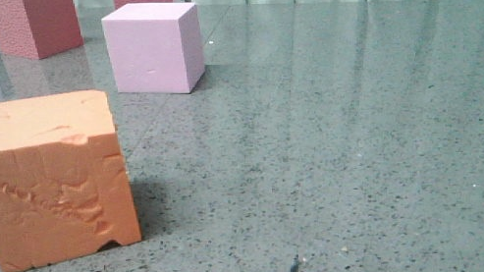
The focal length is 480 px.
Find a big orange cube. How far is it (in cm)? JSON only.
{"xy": [50, 178], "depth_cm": 20.6}
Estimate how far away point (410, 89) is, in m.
0.40
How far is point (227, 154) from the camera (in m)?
0.32
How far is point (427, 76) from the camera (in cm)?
42.6
